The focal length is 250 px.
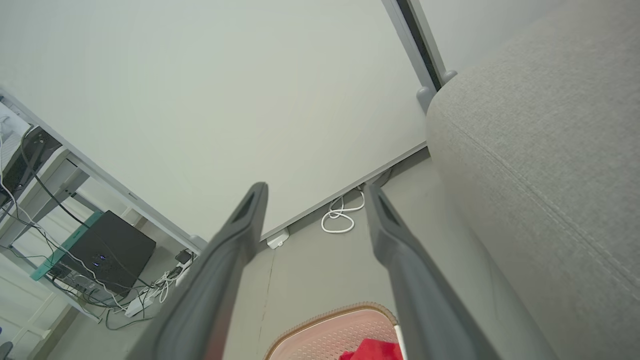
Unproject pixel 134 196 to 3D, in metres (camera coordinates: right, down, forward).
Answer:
(-0.642, 0.068, 0.840)

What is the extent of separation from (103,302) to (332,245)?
1.71 meters

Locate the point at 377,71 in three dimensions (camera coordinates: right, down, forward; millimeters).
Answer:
(162, -288, 658)

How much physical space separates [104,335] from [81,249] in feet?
1.75

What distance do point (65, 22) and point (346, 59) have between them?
702mm

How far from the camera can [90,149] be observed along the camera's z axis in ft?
2.42

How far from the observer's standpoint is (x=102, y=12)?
0.55 m

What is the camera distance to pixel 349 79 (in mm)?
666

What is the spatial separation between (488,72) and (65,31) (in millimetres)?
925

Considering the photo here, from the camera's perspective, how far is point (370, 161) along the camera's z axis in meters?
0.81

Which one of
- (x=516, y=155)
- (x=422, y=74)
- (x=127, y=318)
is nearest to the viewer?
(x=516, y=155)

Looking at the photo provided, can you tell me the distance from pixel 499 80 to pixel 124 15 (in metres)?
0.79

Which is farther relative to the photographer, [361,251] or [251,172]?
[251,172]

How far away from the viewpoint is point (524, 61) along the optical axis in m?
0.30

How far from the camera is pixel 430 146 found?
45.5cm

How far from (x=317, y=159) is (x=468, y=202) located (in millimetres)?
507

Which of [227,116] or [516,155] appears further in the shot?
[227,116]

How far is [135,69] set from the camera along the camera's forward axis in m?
0.62

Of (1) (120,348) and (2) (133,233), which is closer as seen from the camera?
(1) (120,348)

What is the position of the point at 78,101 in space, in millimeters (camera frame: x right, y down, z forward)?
(-673, -213, 658)

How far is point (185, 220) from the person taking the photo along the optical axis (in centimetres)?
91.0

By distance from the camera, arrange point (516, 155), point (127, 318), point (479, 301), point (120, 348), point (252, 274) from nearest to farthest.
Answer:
point (516, 155), point (479, 301), point (252, 274), point (120, 348), point (127, 318)

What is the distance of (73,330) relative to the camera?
5.835 ft
